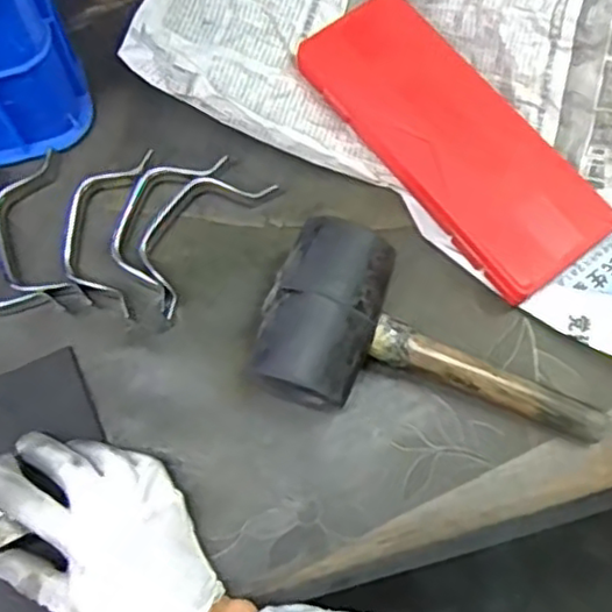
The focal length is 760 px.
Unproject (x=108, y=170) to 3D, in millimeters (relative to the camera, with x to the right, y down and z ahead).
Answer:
(-149, -102, 563)

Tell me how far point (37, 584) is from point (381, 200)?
0.34 m

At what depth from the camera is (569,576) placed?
1.22 m

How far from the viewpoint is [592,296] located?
1.765 feet

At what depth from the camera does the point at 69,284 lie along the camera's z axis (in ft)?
1.72

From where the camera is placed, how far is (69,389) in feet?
1.68

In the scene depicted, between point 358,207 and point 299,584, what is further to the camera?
point 358,207

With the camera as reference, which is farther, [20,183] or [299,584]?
[20,183]

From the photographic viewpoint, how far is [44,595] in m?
0.44

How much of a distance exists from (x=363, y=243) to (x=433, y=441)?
0.471ft

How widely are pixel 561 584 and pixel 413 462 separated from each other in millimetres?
855

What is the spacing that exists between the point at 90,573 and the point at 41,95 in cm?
33.4

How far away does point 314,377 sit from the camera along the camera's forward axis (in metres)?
0.46

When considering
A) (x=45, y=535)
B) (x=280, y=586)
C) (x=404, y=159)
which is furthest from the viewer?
(x=404, y=159)

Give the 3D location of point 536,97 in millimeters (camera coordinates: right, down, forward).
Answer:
(176, -159, 577)

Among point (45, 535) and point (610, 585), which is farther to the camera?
point (610, 585)

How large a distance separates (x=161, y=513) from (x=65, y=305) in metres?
0.17

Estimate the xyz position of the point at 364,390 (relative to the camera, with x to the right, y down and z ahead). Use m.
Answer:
(0.040, 0.058, 0.524)

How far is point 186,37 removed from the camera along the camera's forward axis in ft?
1.90

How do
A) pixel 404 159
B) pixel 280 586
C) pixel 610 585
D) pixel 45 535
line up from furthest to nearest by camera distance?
pixel 610 585
pixel 404 159
pixel 280 586
pixel 45 535

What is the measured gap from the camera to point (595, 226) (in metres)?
0.53

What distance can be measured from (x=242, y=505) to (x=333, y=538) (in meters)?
0.06

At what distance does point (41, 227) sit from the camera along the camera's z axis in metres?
0.55
